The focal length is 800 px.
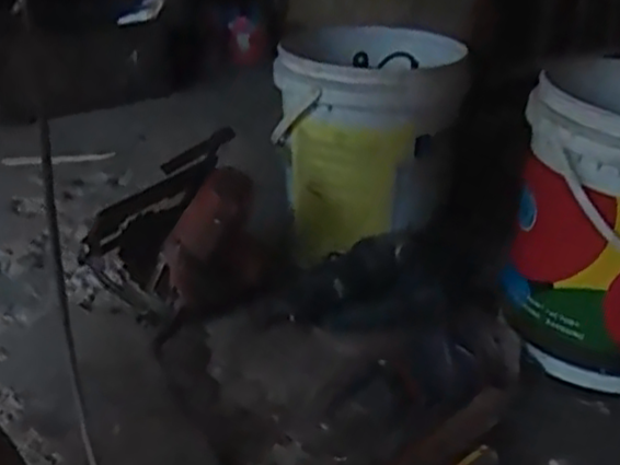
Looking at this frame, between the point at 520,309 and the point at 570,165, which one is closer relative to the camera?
the point at 570,165

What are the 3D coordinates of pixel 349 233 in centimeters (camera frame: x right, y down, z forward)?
(6.3, 0.2, 125.4)

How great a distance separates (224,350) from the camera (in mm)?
1147

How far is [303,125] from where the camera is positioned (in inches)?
47.80

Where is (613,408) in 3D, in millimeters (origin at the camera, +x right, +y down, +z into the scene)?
(396, 230, 1029)

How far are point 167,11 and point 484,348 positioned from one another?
1.459 meters

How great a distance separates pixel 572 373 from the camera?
3.439ft

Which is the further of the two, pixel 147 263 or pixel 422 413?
pixel 147 263

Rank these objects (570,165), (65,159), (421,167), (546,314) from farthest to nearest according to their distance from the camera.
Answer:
(65,159) > (421,167) > (546,314) > (570,165)

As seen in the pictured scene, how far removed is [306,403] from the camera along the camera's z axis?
101.5 cm

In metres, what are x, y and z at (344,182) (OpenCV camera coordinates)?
(0.053, -0.078, 1.234)

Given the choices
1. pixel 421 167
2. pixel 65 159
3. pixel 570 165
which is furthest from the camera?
pixel 65 159

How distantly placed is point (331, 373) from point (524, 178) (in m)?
0.361

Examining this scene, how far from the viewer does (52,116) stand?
1.937 metres

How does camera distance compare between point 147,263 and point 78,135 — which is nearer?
point 147,263

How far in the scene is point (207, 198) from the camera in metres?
1.090

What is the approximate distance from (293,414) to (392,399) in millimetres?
127

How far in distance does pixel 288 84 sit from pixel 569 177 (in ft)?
1.515

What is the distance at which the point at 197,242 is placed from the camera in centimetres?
112.1

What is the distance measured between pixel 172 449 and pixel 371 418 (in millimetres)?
248

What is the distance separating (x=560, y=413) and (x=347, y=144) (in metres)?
0.489

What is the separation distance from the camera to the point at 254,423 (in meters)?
0.996

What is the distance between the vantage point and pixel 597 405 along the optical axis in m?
1.033
